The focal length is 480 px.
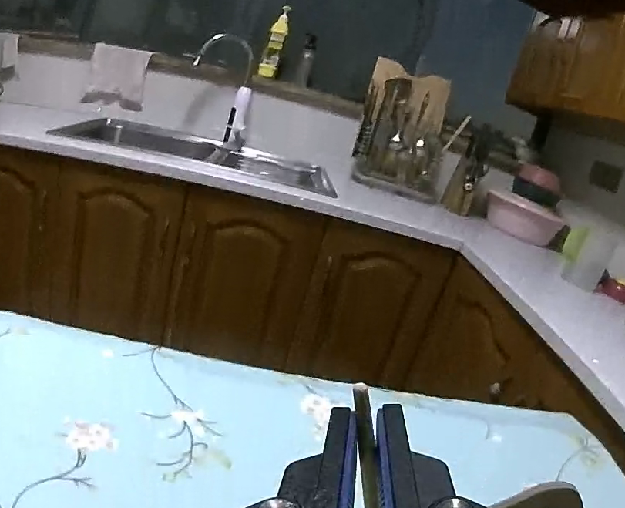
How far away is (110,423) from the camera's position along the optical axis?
1.197ft

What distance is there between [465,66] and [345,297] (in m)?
1.115

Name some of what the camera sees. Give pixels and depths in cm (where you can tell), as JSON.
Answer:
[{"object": "white L-shaped counter", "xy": [398, 217], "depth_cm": 124.0}, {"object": "light blue floral cloth", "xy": [36, 449], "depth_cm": 30.9}, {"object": "sink", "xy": [198, 152]}]

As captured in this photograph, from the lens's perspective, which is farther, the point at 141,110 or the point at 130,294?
the point at 141,110

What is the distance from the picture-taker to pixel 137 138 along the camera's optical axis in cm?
139.1

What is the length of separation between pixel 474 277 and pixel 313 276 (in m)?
0.407

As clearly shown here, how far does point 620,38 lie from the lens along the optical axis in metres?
1.047

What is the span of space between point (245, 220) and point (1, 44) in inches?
49.69

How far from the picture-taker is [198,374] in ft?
1.528

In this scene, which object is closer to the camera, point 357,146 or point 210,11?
point 357,146

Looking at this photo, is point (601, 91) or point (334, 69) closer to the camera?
point (601, 91)

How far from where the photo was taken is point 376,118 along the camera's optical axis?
145.1cm

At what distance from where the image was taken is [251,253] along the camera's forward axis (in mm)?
1191

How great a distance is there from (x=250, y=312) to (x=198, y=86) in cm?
83.6

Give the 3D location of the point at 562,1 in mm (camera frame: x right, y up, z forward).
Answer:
(836, 910, 1328)

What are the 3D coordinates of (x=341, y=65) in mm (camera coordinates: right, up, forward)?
(97, 711, 1697)

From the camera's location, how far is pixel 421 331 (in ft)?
4.270

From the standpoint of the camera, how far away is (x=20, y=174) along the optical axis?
106.6 centimetres
